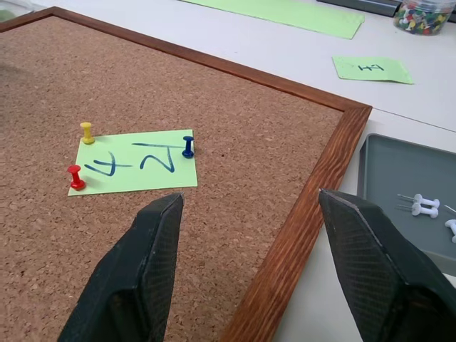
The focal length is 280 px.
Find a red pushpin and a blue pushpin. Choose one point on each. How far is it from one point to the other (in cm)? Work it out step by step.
Red pushpin: at (78, 184), depth ≈ 16.0 cm
Blue pushpin: at (187, 153), depth ≈ 18.1 cm
Offset across the image ≈ 6.3 cm
Depth offset = 18.1 − 16.0 = 2.1 cm
Total distance = √(offset across the image² + depth offset²) = √(6.3² + 2.1²) = 6.6 cm
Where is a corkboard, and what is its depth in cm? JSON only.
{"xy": [70, 74], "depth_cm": 24.7}
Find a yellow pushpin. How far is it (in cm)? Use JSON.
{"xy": [87, 139], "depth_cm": 18.6}
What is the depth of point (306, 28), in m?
0.37
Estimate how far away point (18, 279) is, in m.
0.13
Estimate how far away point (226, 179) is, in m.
0.17
